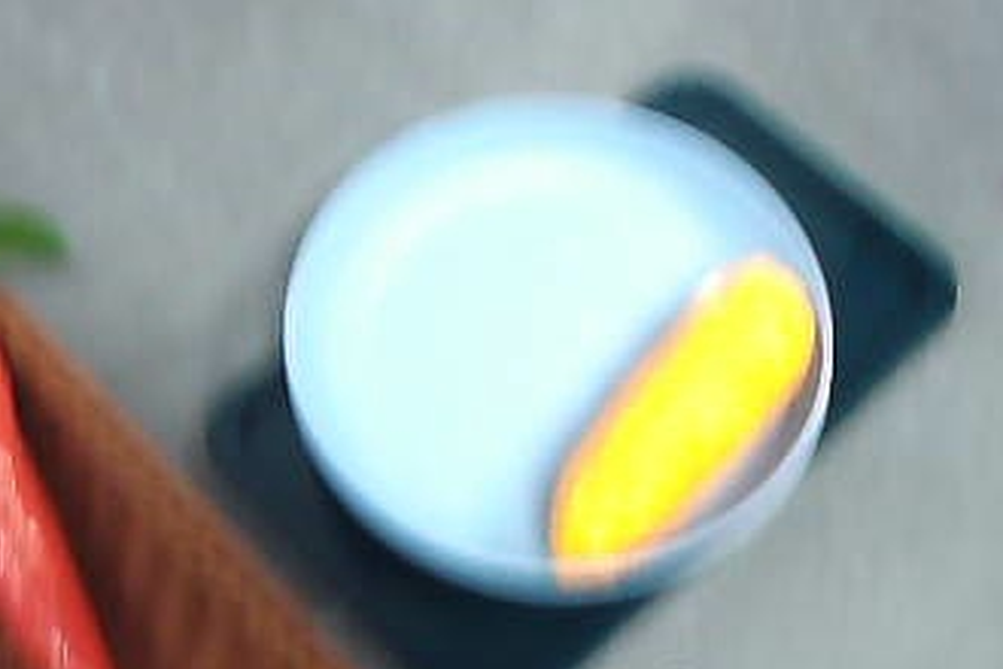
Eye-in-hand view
(1) With pixel columns counted from the left edge, is the corn's column minus the centre column negative or positive?
Solution: positive
(2) To group a napkin with the corn, which side of the photo, right or left, should it be placed on?
Solution: right
